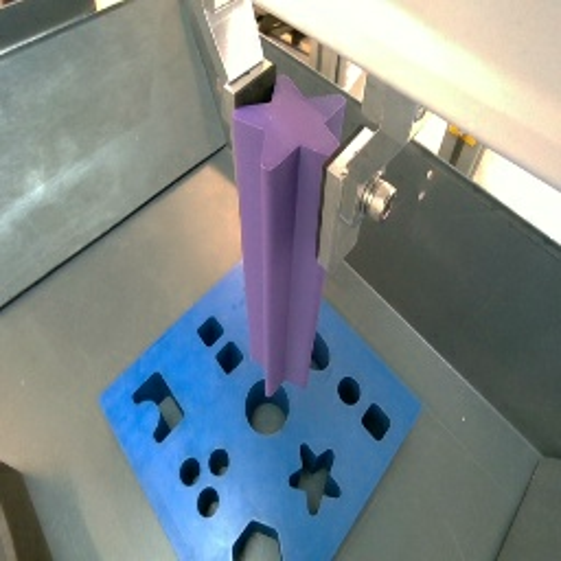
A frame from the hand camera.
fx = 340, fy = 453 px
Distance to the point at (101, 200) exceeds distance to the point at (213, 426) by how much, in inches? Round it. ~6 inches
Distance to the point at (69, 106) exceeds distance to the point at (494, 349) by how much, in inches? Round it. ~3 inches
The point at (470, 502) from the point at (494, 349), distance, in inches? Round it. ~5 inches
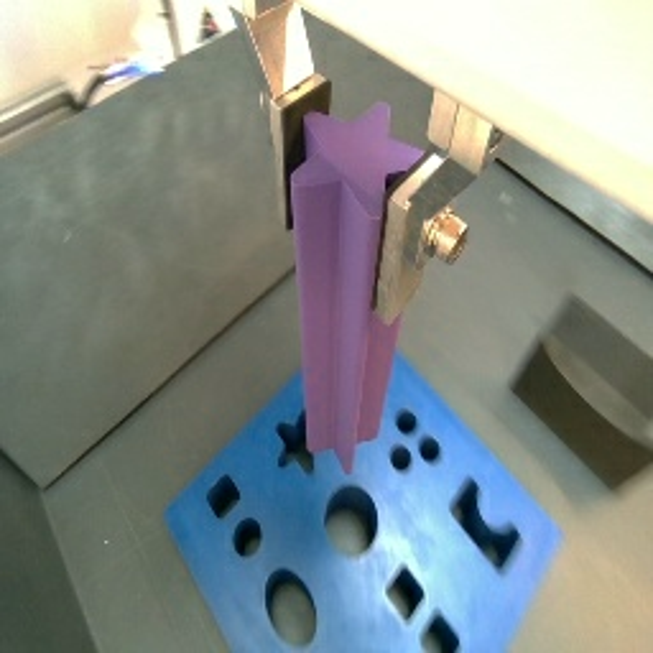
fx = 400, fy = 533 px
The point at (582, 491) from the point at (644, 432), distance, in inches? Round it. ~3 inches
